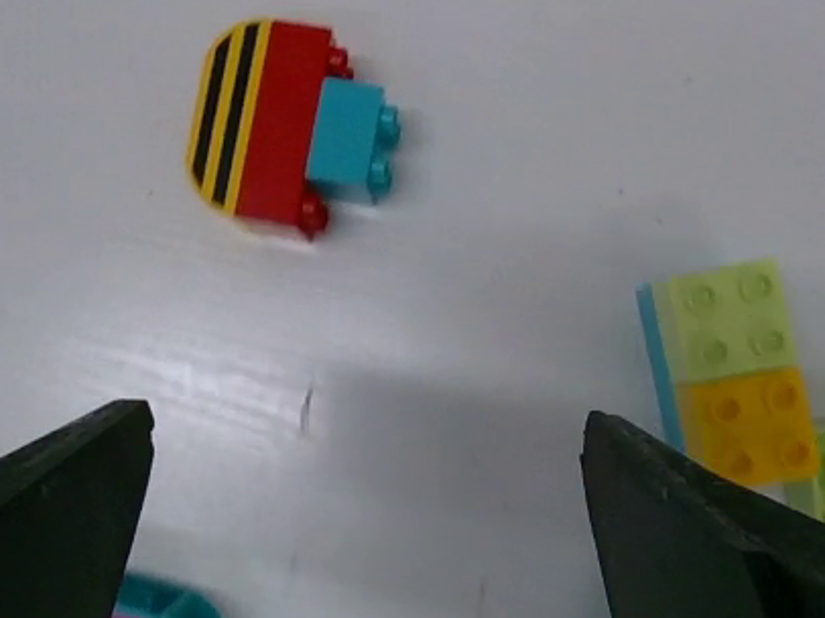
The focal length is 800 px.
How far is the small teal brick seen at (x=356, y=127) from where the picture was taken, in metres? 0.237 metres.
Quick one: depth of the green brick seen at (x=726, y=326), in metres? 0.225 metres.
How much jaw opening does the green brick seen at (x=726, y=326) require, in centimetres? 3.4 centimetres.
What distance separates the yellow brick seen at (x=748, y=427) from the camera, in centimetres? 22.3 centimetres.
